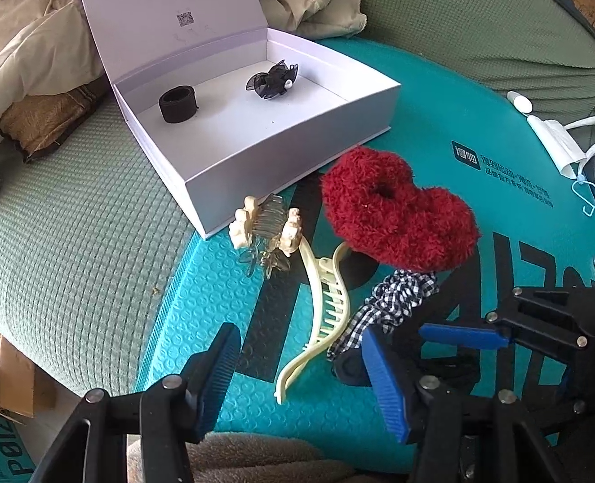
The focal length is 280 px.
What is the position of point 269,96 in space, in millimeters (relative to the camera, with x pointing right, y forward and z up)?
(-38, 337, 195)

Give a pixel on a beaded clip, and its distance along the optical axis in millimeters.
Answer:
(265, 229), 193 millimeters

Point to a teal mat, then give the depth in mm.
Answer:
(463, 112), 412 mm

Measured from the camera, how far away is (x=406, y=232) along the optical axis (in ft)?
0.547

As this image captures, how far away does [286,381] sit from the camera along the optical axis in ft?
0.540

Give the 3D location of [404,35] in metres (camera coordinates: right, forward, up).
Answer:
(0.275, 0.539, 0.546)

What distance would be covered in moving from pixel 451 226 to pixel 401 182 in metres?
0.046

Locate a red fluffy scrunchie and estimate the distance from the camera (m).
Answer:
(396, 215), 0.168 m

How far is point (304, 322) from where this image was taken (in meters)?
0.207

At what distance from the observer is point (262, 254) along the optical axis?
0.660 ft

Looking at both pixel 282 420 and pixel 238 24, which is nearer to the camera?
pixel 282 420

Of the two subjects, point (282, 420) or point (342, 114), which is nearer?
point (282, 420)

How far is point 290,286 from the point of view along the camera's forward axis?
0.222 meters

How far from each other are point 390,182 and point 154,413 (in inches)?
7.00

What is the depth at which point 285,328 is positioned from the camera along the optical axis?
204 mm

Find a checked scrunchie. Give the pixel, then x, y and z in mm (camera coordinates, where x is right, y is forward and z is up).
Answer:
(389, 309), at (66, 187, -49)

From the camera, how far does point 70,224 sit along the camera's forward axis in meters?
0.238

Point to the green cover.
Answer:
(59, 256)

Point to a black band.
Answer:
(178, 104)

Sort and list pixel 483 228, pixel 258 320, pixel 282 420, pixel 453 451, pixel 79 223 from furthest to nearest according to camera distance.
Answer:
1. pixel 483 228
2. pixel 79 223
3. pixel 258 320
4. pixel 282 420
5. pixel 453 451

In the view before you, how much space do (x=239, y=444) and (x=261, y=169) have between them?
203 mm

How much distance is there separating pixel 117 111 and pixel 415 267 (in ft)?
1.509

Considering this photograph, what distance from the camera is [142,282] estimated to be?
0.219 meters
